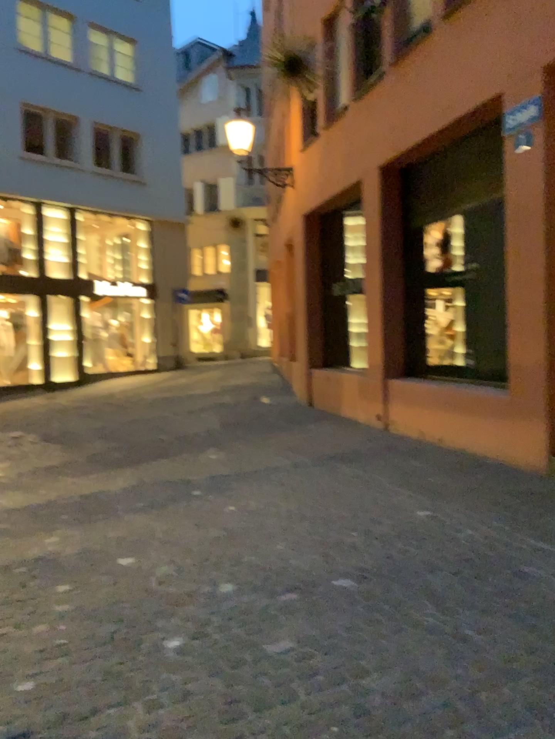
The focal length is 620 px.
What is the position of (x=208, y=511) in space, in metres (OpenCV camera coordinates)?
(-0.52, 1.14, 4.73)

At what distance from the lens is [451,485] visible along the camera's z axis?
4.90 meters

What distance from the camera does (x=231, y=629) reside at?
9.10 ft

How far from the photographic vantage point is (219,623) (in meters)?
2.84

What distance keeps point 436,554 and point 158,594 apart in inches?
60.5

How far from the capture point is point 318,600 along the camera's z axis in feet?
9.85

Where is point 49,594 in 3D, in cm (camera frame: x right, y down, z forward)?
(-123, 127, 336)

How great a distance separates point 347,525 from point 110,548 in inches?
62.0

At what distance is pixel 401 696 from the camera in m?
2.18

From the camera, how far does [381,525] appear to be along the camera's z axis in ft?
13.3

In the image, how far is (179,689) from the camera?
2336mm

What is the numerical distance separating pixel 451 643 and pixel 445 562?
2.83 feet

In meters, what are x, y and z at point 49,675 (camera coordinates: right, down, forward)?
(-0.93, 1.28, 2.53)

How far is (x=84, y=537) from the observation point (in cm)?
440

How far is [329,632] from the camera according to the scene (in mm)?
2680
